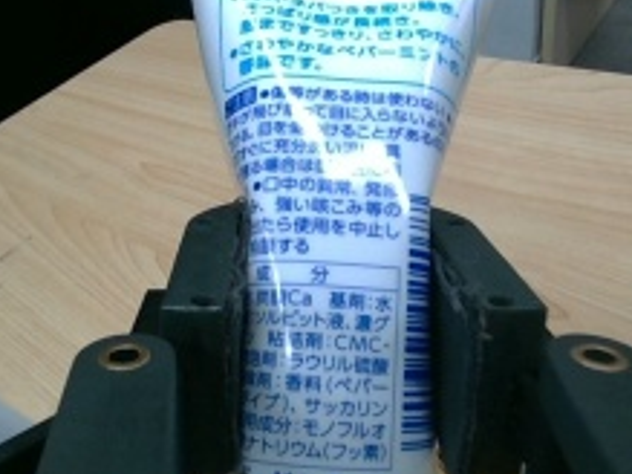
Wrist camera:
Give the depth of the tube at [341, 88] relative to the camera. 8.9cm.
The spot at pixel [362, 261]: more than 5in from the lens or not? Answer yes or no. No.
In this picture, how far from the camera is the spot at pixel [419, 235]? 8.8cm.
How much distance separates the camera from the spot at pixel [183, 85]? 45.3cm.
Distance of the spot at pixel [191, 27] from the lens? 53.2cm.
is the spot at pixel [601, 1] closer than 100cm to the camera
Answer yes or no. No.
